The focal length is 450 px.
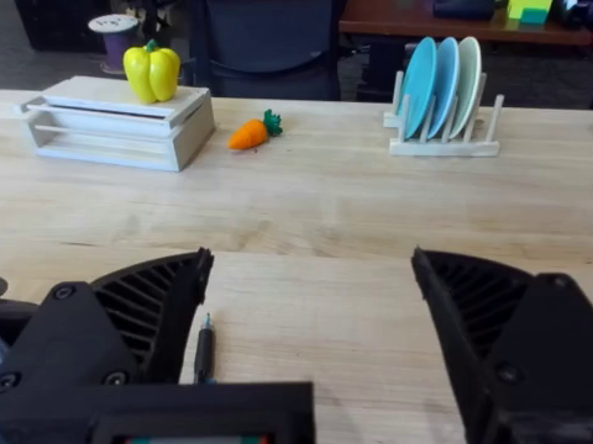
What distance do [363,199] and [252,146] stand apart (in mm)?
167

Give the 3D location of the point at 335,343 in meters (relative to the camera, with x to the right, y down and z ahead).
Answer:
(0.029, 0.091, 0.338)

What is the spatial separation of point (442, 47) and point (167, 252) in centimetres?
38.8

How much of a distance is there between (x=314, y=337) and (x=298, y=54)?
4.441ft

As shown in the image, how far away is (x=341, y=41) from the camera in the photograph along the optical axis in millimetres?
1532

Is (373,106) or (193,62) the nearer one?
(373,106)

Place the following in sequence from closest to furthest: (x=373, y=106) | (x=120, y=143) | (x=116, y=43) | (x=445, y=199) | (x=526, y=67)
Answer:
(x=445, y=199) → (x=120, y=143) → (x=373, y=106) → (x=526, y=67) → (x=116, y=43)

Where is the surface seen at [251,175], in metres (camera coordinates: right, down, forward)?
(-0.051, -0.053, 0.516)

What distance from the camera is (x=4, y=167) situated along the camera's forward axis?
0.53 metres

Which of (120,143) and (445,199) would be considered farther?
(120,143)

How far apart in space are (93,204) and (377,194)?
0.972 ft

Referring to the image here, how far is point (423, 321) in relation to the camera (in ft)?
1.15

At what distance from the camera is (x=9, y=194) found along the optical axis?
47.6 centimetres

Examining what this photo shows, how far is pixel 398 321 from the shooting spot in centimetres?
35.2

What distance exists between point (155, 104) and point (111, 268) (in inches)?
8.72

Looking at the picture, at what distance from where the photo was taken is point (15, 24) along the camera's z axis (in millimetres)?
4108

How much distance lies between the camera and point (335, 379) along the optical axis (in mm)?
317

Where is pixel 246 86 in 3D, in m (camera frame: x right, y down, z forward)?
(-0.172, -0.468, 1.559)

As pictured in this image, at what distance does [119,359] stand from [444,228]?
1.241 feet

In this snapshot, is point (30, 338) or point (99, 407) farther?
point (30, 338)

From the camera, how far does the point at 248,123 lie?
560 millimetres

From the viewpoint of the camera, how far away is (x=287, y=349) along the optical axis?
33.5 cm

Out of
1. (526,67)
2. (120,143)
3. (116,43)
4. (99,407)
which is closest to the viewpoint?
(99,407)
